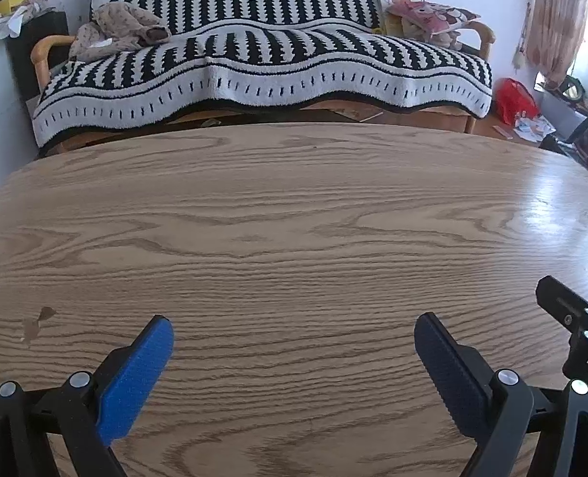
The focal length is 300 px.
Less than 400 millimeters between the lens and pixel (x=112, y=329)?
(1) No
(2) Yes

2

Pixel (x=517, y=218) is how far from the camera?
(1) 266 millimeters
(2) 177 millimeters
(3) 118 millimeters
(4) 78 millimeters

1

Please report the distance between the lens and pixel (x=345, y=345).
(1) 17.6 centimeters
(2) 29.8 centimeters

1

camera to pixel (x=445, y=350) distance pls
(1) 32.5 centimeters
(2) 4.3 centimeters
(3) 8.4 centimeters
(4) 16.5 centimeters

3

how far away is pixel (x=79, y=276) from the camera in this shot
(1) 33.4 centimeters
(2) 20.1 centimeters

2

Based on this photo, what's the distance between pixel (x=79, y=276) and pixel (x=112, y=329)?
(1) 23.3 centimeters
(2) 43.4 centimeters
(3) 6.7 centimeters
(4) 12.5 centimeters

3

